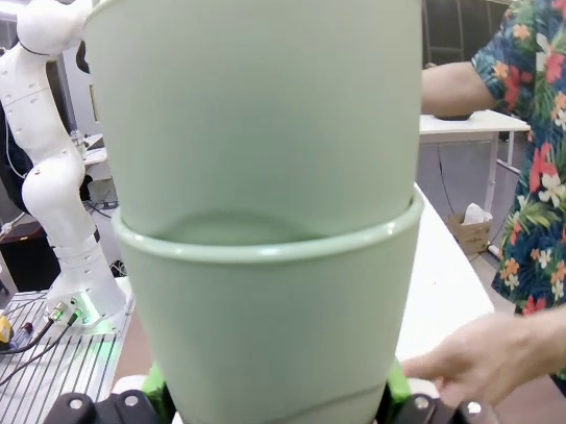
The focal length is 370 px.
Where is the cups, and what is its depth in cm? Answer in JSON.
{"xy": [257, 229], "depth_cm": 6.5}
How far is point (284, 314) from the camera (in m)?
0.069
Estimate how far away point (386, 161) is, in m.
0.067
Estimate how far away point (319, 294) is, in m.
0.068
